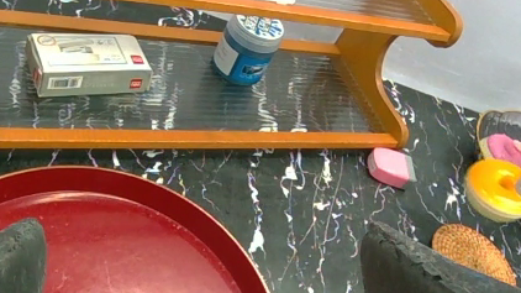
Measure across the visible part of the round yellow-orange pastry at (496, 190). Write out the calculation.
Physical size ~ 6.5 cm
Edge pixels: (490, 159), (503, 221)
Size in pixels = sqrt((503 - 490)**2 + (221 - 159)**2) = 63 px
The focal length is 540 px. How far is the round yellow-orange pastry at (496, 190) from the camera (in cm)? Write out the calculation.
Depth = focal length * physical size / size in pixels = 540 * 6.5 / 63 = 55.7 cm
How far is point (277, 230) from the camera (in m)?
0.532
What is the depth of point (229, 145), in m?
0.559
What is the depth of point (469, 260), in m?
0.594
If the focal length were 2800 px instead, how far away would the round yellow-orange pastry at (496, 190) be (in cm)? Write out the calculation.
Depth = focal length * physical size / size in pixels = 2800 * 6.5 / 63 = 288.9 cm
